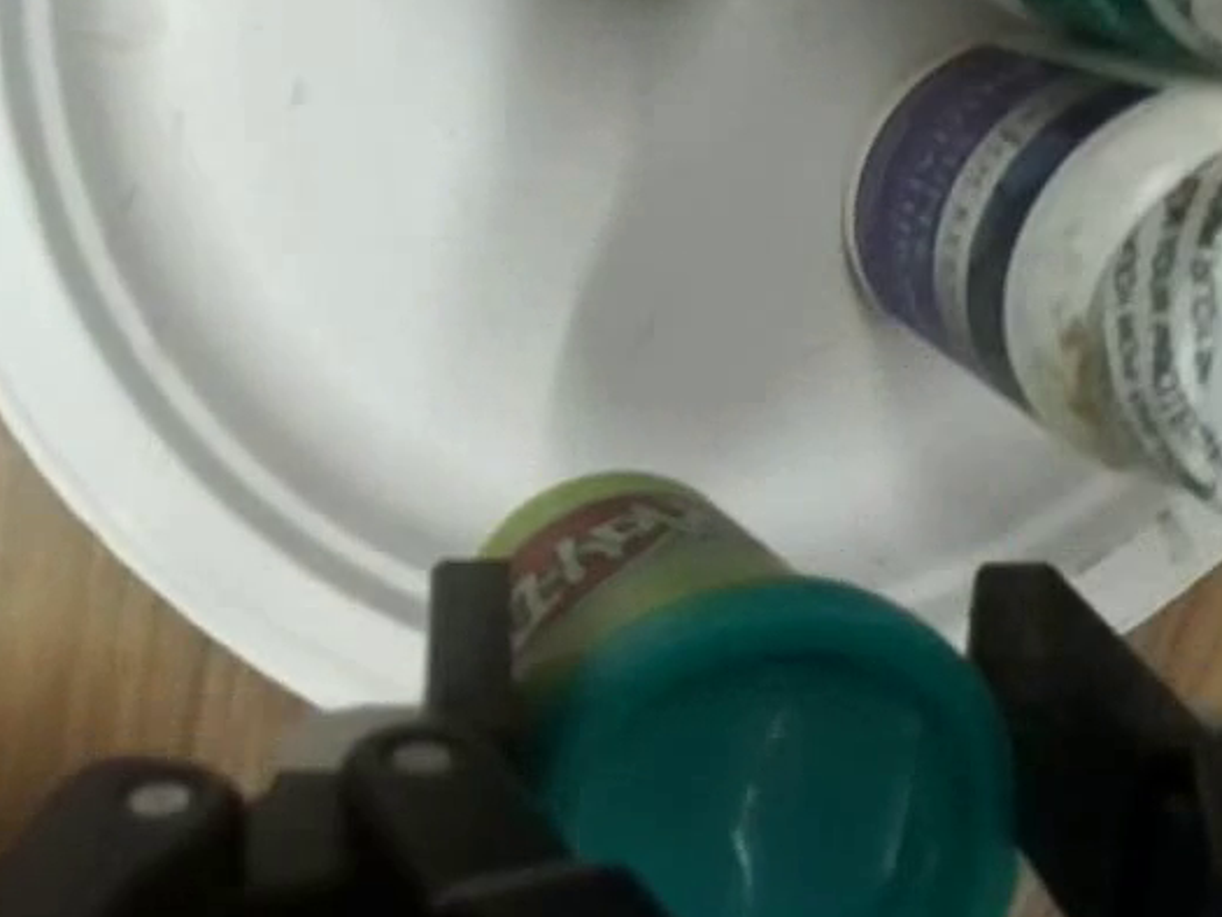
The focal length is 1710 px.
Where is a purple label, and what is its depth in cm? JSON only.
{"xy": [1004, 110], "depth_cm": 20.7}
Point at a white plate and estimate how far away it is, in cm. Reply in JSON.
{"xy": [385, 68], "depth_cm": 22.7}
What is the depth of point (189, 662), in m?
0.256
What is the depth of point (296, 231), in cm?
23.3
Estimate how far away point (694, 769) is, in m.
0.152
